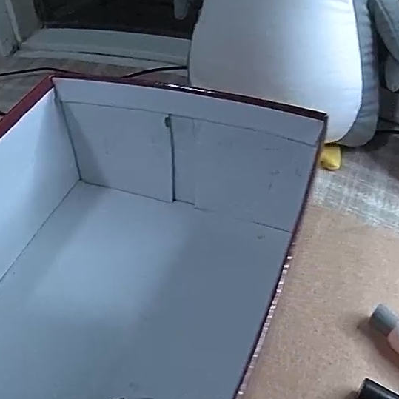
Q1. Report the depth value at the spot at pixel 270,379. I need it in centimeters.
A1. 24.9 cm

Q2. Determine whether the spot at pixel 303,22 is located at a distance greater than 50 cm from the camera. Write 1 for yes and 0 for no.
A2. 0

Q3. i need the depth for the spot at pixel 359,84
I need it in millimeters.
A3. 366 mm

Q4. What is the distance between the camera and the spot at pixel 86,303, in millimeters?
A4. 284 mm

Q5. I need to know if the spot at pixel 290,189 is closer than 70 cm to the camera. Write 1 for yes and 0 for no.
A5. 1

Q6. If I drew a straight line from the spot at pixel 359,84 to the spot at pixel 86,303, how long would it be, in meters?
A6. 0.282 m

